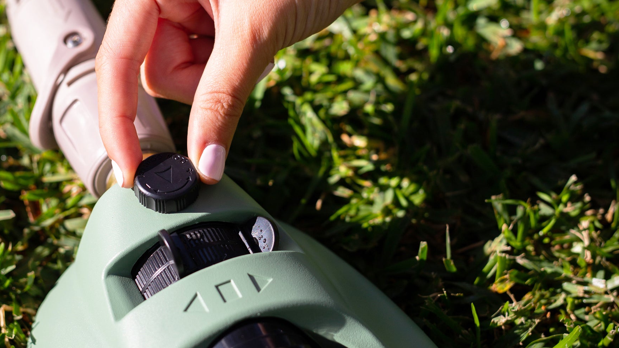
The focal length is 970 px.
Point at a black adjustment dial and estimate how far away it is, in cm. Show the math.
Position in the image: (200, 250)
Edges: (131, 274), (276, 226)
Size in pixels = sqrt((276 - 131)**2 + (274 - 226)**2) = 153 px
Actual size ~ 5.3 cm
Distance from the camera = focal length * actual size / size in pixels = 970 * 5.3 / 153 = 33.6 cm
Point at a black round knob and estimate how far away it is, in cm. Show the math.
Position in the image: (166, 183)
Edges: (133, 182), (199, 183)
Size in pixels = sqrt((199 - 133)**2 + (183 - 182)**2) = 66 px
Actual size ~ 2.3 cm
Distance from the camera = focal length * actual size / size in pixels = 970 * 2.3 / 66 = 33.8 cm
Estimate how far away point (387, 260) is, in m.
0.424
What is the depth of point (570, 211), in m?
0.436
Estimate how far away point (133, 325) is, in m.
0.321
